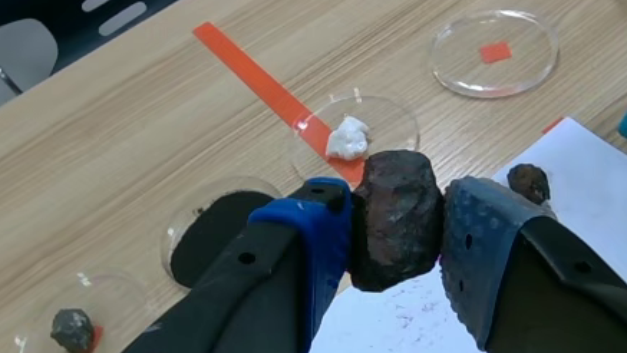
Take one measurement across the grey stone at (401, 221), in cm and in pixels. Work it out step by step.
True size ≈ 2.0 cm
Endpoints: (353, 218), (442, 224)
Size in pixels = √((442 - 353)² + (224 - 218)²) = 89 px
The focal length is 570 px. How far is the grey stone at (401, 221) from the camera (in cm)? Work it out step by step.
Depth = focal length · true size / size in pixels = 570 · 2.0 / 89 = 12.8 cm
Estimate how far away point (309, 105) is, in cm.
43.3
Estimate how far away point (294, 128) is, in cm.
42.1
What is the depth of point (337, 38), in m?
0.476
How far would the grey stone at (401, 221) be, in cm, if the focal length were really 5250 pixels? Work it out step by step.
Depth = focal length · true size / size in pixels = 5250 · 2.0 / 89 = 118.0 cm
